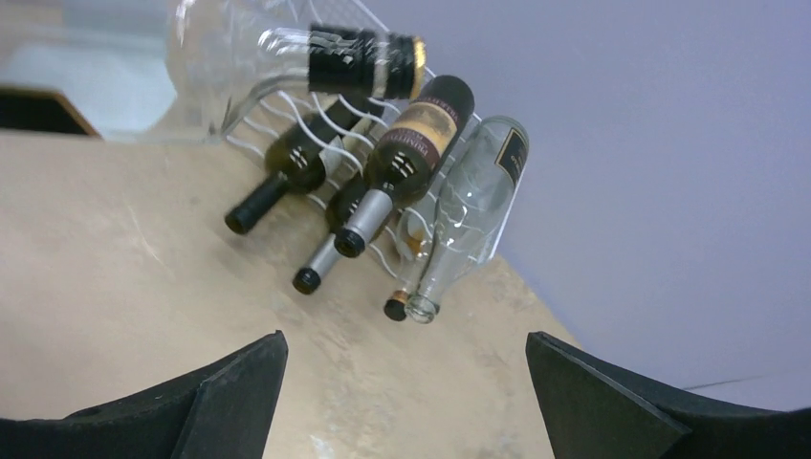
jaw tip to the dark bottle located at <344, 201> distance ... 360 millimeters
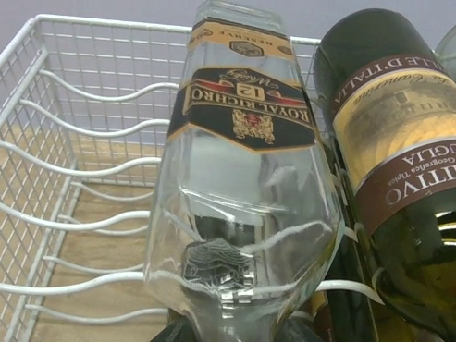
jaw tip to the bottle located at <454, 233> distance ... 91 millimeters
